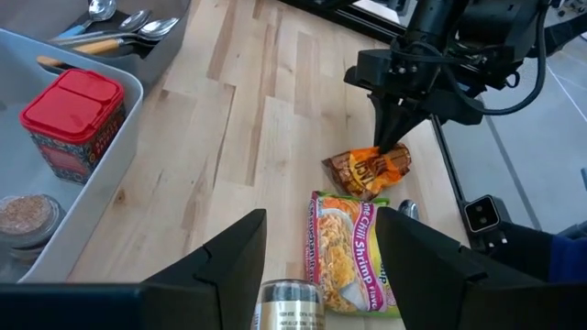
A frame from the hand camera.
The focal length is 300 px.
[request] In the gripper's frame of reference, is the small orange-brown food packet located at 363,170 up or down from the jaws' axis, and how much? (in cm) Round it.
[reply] In gripper coordinates, the vertical correction needed to align with the small orange-brown food packet located at 363,170 is 8 cm down.
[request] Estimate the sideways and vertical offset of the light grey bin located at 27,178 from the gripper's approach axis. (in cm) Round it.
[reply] Aligning the claw with the light grey bin located at 27,178 in the gripper's own frame takes 25 cm left and 4 cm down.
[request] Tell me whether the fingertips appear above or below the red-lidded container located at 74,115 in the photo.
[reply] In the photo, the fingertips are below the red-lidded container located at 74,115.
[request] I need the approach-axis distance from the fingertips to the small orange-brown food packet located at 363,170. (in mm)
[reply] Estimated 274 mm.
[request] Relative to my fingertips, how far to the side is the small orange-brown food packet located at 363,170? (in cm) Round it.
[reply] Roughly 8 cm right.
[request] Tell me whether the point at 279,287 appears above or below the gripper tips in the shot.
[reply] In the shot, the point at 279,287 is below the gripper tips.
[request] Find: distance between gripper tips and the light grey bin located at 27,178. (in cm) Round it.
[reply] Around 29 cm, I'd say.
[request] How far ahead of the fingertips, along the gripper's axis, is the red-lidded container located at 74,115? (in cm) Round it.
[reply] Approx. 12 cm.
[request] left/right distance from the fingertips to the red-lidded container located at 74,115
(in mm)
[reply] For the red-lidded container located at 74,115: 176 mm left.
